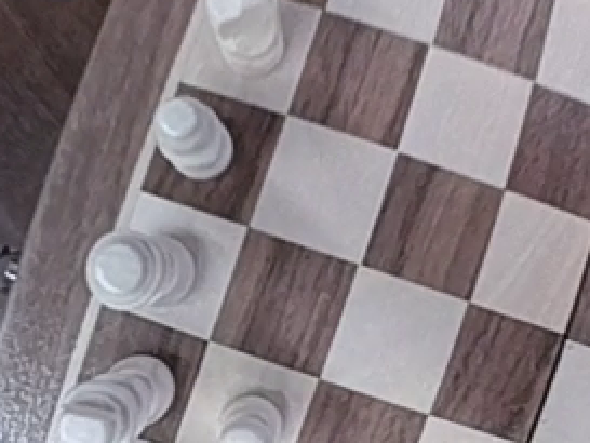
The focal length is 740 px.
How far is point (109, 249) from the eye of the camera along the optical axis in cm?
13.9

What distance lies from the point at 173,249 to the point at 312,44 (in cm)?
6.5

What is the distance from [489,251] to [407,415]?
0.155 ft

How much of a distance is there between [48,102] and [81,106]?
0.102 ft

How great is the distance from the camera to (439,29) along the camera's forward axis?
0.19 m

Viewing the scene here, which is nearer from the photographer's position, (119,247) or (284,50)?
(119,247)

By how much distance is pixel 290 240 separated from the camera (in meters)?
0.19

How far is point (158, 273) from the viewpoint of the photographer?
0.14 meters

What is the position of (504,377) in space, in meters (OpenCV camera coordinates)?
(0.055, 0.040, 0.183)

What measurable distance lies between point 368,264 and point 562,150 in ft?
0.20

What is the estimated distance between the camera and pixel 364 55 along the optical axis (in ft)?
0.62

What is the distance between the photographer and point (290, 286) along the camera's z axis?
18.5 centimetres

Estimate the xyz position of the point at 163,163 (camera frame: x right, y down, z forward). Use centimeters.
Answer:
(-3.4, -1.5, 18.8)

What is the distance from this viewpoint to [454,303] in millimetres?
185

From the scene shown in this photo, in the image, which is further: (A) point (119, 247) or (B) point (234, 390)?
(B) point (234, 390)

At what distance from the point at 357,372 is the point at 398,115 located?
6.7cm

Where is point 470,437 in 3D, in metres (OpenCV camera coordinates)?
(0.046, 0.056, 0.182)

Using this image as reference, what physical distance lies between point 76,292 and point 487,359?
4.27 inches

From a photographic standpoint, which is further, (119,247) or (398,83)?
(398,83)

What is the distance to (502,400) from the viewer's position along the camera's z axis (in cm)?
18.3

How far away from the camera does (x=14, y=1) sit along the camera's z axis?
0.713ft
